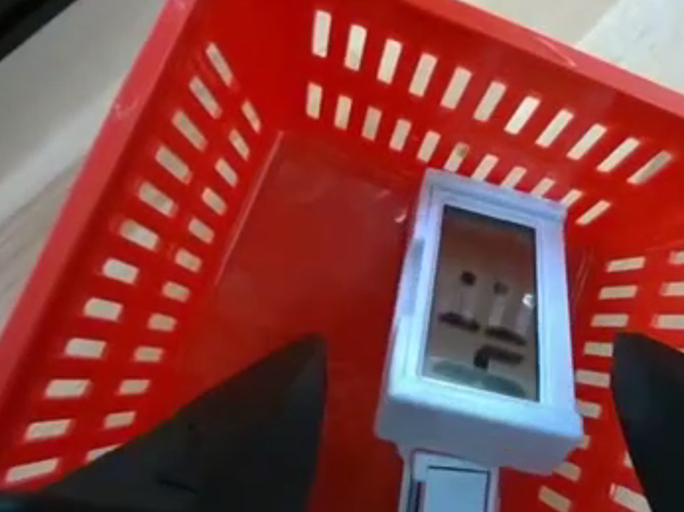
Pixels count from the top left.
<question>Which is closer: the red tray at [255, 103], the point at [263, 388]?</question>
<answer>point at [263, 388]</answer>
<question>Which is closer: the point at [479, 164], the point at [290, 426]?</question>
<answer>point at [290, 426]</answer>
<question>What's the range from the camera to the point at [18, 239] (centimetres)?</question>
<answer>15.7</answer>
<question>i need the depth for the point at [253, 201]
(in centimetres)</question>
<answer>15.7</answer>
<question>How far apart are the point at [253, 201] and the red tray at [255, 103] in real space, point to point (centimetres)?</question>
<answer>2.5</answer>
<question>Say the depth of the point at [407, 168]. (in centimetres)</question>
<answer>15.4</answer>
